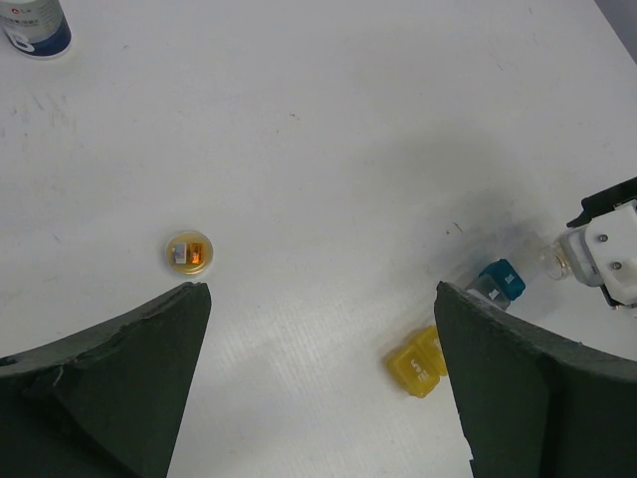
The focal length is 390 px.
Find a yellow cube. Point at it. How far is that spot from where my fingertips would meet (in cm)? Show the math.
Where the fingertips would meet: pixel (319, 290), depth ≈ 14.9 cm
Yellow cube: pixel (410, 367), depth ≈ 34.1 cm
Forward = object depth - fingertip depth = 34.1 - 14.9 = 19.2 cm
Right of the fingertips ≈ 8.0 cm
Down from the fingertips ≈ 9.1 cm
Straight-line distance = sqrt(forward^2 + right^2 + down^2) = sqrt(19.2^2 + 8.0^2 + 9.1^2) = 22.7 cm
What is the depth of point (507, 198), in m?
0.463
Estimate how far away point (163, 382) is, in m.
0.110
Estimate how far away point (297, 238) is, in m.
0.371
